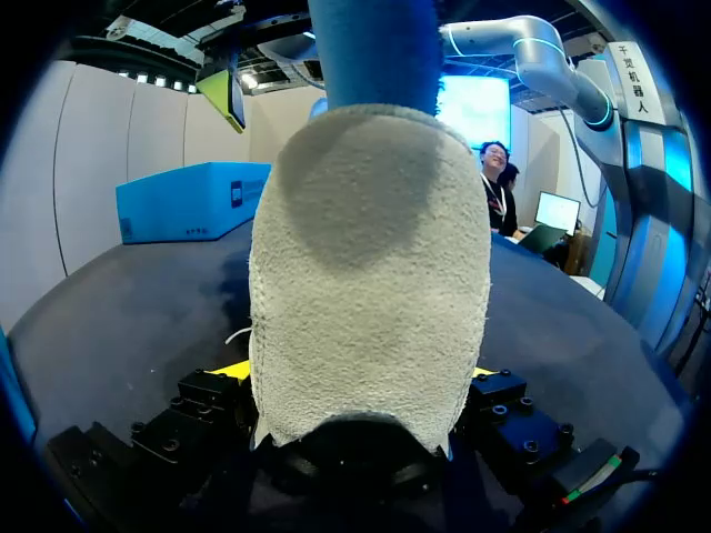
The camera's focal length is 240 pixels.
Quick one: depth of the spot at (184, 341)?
approx. 13.9cm
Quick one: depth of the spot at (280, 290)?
approx. 5.6cm
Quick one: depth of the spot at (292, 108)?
approx. 200.6cm
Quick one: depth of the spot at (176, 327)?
approx. 15.1cm
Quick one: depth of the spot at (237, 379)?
approx. 7.1cm
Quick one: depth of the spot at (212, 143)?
approx. 189.3cm
